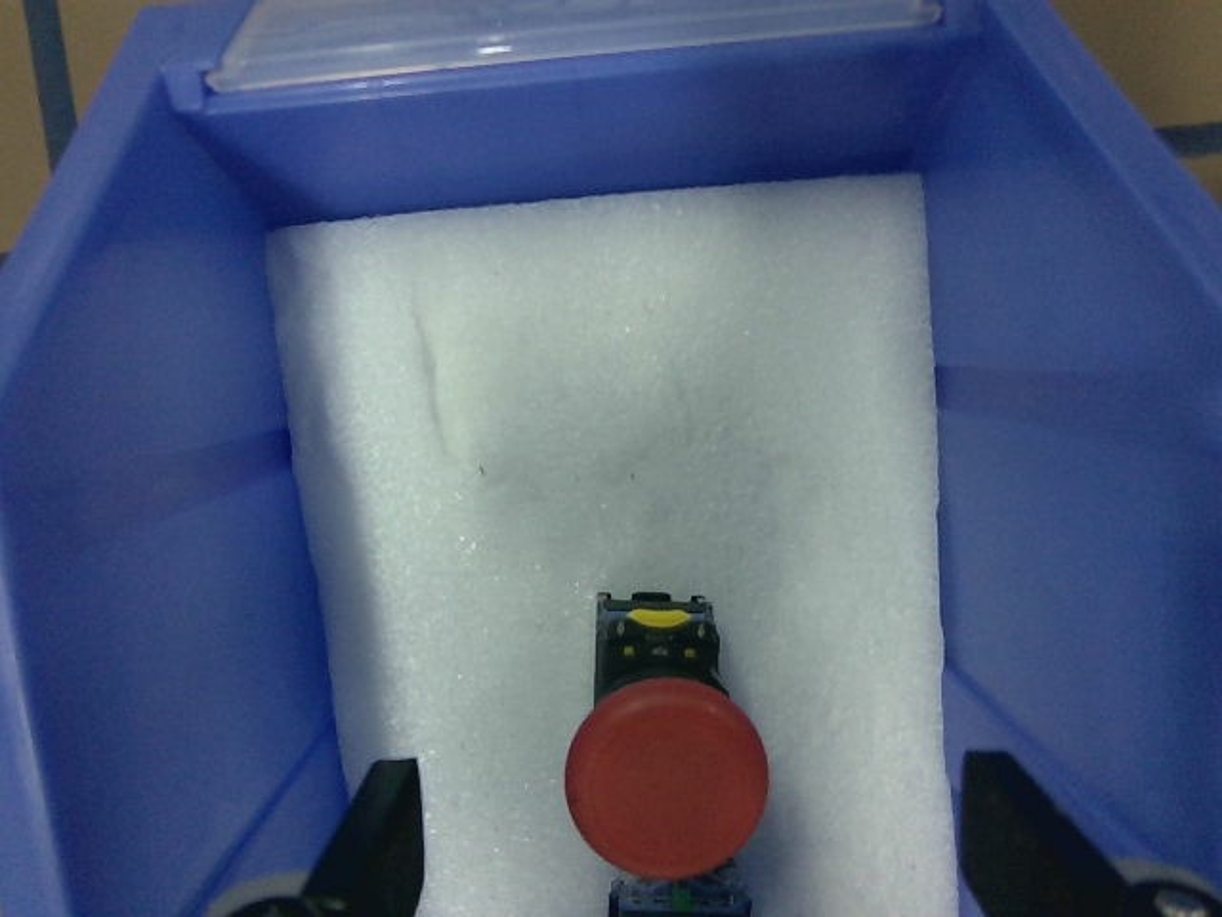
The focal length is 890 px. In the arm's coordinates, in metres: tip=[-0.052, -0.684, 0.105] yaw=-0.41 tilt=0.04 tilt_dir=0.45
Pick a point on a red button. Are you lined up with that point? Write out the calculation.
Red button: at (667, 767)
Where the gripper would land: (681, 765)
Offset right in the image ≈ -0.003 m
Offset up in the image ≈ -0.001 m
Image right, in the arm's axes = (cos(yaw), sin(yaw)) = (cos(-0.41), sin(-0.41)) = (0.917, -0.399)
Image up, in the arm's axes = (-sin(yaw), cos(yaw)) = (0.399, 0.917)
Move = offset right · image right + offset up · image up = -0.003 · (0.917, -0.399) + (-0.001) · (0.399, 0.917) = (-0.003, 0.000) m
New position = tip + move = (-0.052, -0.684) + (-0.003, 0.000) = (-0.055, -0.684) m
Length of the move = √((-0.003)² + 0.000²) = 0.003 m
Lined up (within 0.02 m)? 0.003 < 0.02, so yes
